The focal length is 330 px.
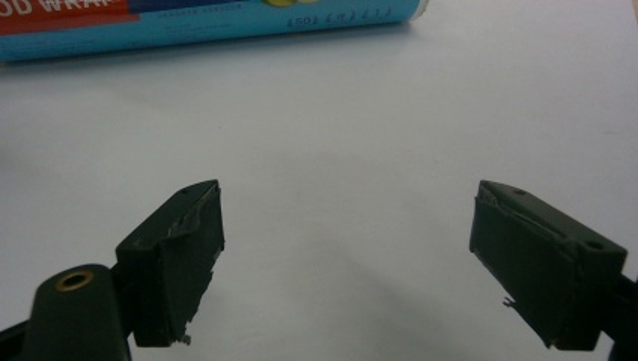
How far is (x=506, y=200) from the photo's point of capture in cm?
8.1

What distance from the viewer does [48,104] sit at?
0.598 feet

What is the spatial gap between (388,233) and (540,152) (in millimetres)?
106

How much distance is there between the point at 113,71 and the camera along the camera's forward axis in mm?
202

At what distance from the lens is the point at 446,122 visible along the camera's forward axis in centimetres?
18.9

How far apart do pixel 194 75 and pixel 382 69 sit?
0.399ft

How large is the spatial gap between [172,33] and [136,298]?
19.3 centimetres

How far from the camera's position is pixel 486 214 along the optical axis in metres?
0.088

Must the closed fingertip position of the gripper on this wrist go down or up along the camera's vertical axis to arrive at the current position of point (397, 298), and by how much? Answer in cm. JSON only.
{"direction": "down", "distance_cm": 3.7}

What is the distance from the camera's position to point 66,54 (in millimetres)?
204

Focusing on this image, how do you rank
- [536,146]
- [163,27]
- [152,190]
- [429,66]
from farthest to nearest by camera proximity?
[429,66], [163,27], [536,146], [152,190]

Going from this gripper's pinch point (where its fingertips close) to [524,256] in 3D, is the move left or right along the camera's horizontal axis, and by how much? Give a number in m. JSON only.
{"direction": "right", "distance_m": 0.038}

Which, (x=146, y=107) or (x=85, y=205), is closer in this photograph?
(x=85, y=205)

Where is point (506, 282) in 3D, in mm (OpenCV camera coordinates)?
(47, 25, 81)

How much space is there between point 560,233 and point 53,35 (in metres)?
0.257

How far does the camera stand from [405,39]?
0.244 m

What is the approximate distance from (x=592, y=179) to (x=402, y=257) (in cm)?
11.7

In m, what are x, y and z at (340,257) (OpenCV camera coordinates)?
(0.009, 0.031, 0.134)

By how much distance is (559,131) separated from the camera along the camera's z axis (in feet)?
0.621

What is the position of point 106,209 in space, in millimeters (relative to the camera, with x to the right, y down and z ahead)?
(-93, 12, 142)

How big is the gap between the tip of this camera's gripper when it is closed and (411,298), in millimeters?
48

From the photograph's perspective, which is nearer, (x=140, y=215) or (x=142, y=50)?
(x=140, y=215)

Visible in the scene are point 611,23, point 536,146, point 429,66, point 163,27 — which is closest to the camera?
point 536,146

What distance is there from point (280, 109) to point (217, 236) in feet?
0.367

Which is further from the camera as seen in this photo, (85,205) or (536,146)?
(536,146)

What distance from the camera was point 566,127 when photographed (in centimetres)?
19.2

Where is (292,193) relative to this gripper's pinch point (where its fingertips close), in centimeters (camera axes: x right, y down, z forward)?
(-2.1, -0.3, 4.0)
